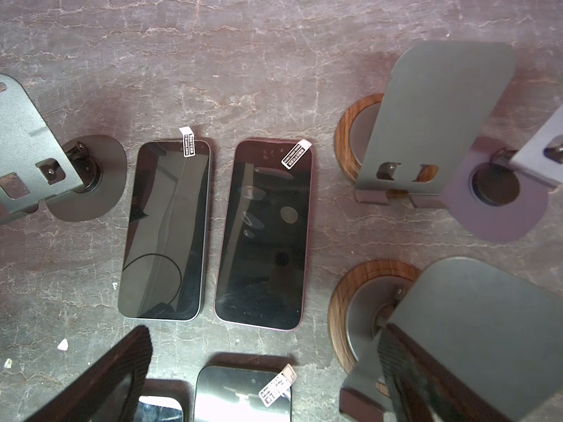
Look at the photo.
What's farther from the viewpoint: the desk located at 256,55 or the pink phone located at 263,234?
the desk
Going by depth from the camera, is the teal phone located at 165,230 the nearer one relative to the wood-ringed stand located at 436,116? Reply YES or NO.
NO
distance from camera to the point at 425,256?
20.6 centimetres
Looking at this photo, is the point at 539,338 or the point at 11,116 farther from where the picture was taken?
the point at 11,116
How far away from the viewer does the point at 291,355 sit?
18.9 centimetres
